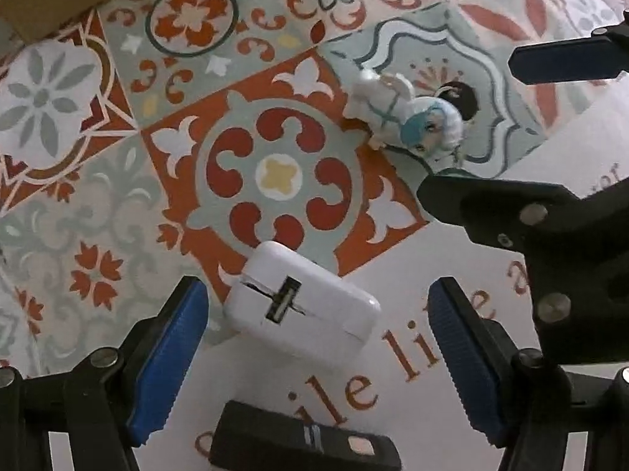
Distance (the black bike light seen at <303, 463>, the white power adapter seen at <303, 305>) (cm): 6.3
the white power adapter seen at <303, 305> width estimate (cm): 2.8
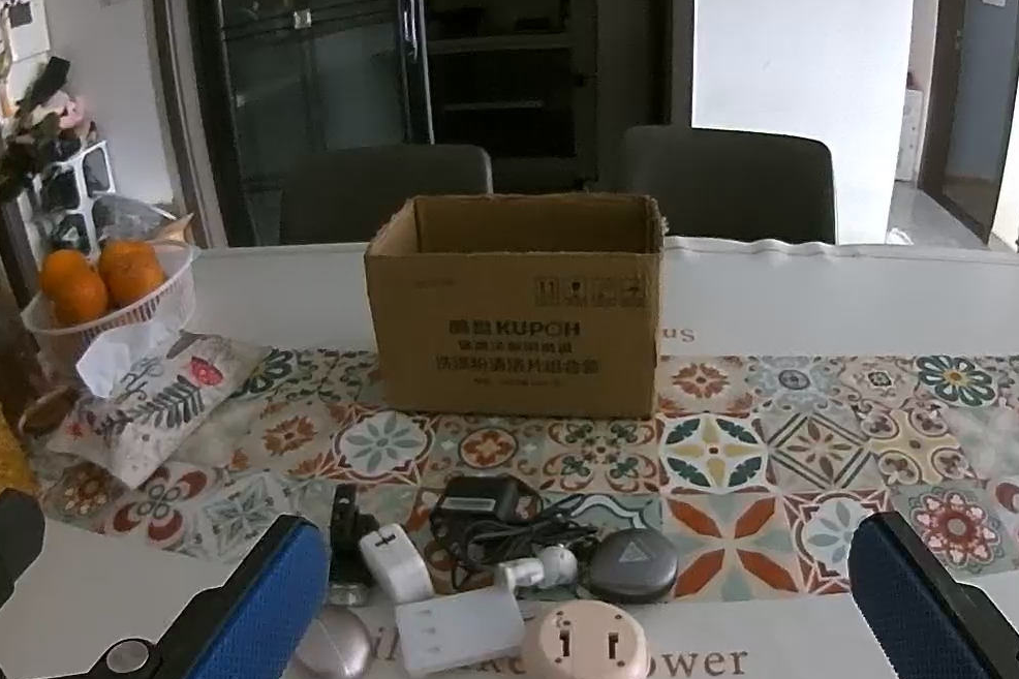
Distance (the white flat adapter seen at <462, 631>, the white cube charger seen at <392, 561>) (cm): 6.0
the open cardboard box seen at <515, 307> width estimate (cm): 23.1
